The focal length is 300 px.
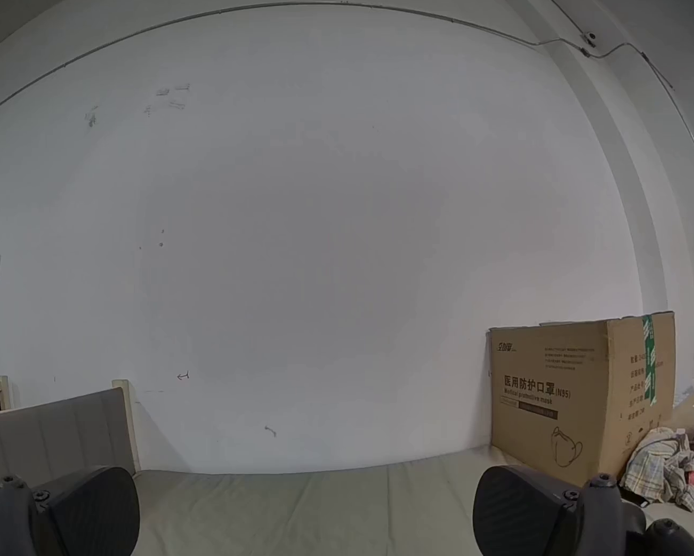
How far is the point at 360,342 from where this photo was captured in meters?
1.122

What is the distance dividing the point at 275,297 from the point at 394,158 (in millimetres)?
810

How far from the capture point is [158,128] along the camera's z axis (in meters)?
1.212

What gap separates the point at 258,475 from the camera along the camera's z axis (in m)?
0.920

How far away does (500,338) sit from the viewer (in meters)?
1.128

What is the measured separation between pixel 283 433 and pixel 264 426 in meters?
0.077

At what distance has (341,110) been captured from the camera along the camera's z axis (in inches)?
52.64

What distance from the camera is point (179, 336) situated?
3.387 feet

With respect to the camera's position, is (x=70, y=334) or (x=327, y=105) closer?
(x=70, y=334)

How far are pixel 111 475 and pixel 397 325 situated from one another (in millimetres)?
1138

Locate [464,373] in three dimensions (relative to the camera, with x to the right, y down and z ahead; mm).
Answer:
(495, 378, 1154)

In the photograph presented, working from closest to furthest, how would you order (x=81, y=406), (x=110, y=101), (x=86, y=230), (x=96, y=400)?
(x=81, y=406), (x=96, y=400), (x=86, y=230), (x=110, y=101)

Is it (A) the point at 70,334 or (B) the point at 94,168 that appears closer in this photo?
(A) the point at 70,334

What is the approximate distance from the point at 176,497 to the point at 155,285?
81.9cm

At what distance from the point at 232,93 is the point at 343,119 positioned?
22.80 inches

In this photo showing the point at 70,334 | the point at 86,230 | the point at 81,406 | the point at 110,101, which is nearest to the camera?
the point at 81,406

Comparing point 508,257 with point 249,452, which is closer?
point 249,452

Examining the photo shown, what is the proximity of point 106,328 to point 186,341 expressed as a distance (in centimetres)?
40.0

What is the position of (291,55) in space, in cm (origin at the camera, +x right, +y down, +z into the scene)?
(-25.7, -125.5, 139.6)

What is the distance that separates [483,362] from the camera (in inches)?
46.24

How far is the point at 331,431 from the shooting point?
3.400 ft

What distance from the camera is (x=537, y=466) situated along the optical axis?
78.3cm

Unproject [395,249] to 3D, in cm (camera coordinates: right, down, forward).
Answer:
(19.5, -11.7, 121.7)
